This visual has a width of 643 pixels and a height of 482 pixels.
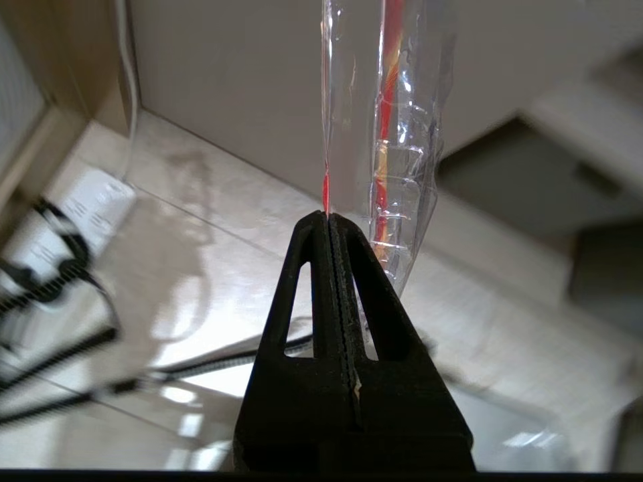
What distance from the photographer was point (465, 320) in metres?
0.89

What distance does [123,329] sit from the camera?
709mm

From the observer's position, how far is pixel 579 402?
0.95 metres

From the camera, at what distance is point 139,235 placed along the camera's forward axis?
73.7 centimetres

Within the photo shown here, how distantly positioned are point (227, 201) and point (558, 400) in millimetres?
794

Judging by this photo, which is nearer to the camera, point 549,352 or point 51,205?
point 51,205

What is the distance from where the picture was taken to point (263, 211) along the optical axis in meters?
0.80

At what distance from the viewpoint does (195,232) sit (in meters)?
0.76

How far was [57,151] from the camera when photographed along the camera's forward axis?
2.259 feet

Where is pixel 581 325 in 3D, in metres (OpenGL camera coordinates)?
(0.555, -0.180, -0.964)

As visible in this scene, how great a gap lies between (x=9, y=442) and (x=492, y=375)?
34.76 inches

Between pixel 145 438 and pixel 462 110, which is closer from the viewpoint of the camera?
pixel 462 110

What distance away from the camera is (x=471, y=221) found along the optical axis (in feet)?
2.91

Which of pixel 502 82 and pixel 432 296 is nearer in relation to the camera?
pixel 502 82

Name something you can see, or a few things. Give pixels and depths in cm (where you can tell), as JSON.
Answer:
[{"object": "thin packet", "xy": [399, 133]}, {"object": "power strip", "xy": [81, 207], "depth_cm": 71.0}]

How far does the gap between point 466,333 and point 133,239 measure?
0.66 meters

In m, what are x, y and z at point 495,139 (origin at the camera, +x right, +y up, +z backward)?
(0.261, 0.152, -0.674)

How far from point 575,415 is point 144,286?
913mm
